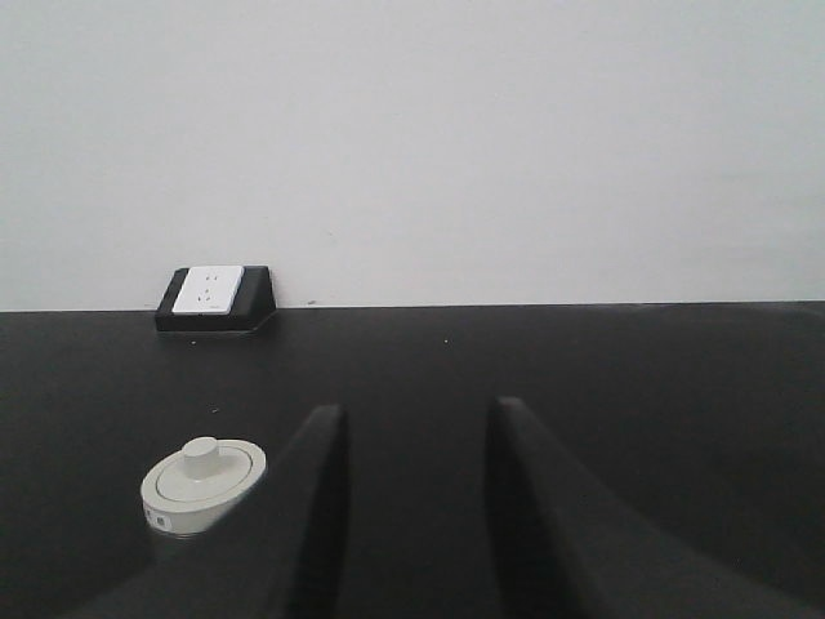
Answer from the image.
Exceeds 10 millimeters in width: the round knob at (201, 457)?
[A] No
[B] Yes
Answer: B
